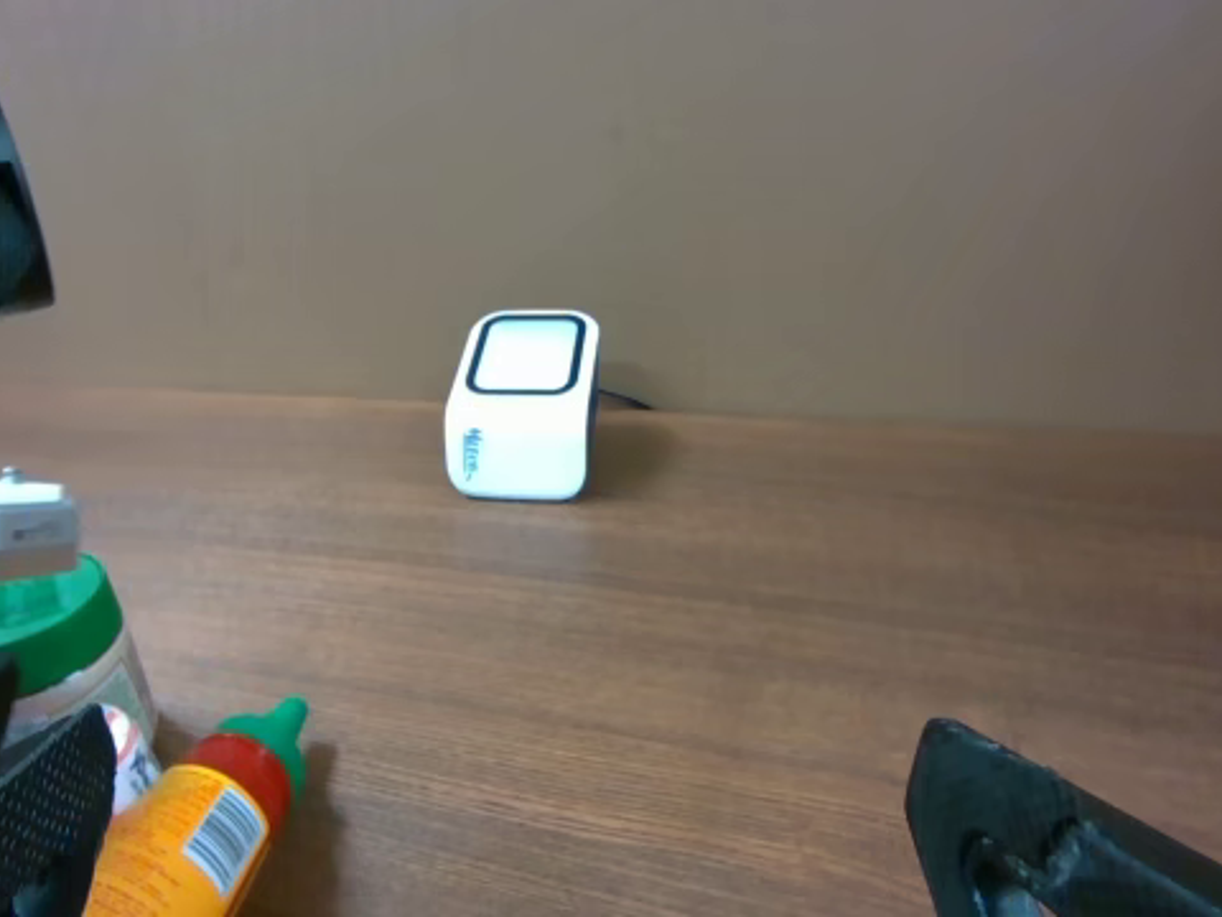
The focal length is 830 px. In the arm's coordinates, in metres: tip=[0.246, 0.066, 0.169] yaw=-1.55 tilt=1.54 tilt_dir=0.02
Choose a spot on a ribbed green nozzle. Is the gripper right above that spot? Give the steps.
Ribbed green nozzle: at (273, 727)
Spot straight below the gripper: below the picture
Gap right in the picture ≈ -0.102 m
Gap up in the picture ≈ 0.166 m
Picture right, in the arm's axes = (cos(yaw), sin(yaw)) = (cos(-1.55), sin(-1.55)) = (0.021, -1.000)
Picture up, in the arm's axes = (-sin(yaw), cos(yaw)) = (1.000, 0.021)
Move = gap right × picture right + gap up × picture up = -0.102 × (0.021, -1.000) + 0.166 × (1.000, 0.021) = (0.164, 0.105) m
Target = tip + move = (0.246, 0.066) + (0.164, 0.105) = (0.410, 0.171) m
Length of the move = √(0.164² + 0.105²) = 0.195 m
Lined up (within 0.02 m)? 0.195 ≥ 0.02, so no
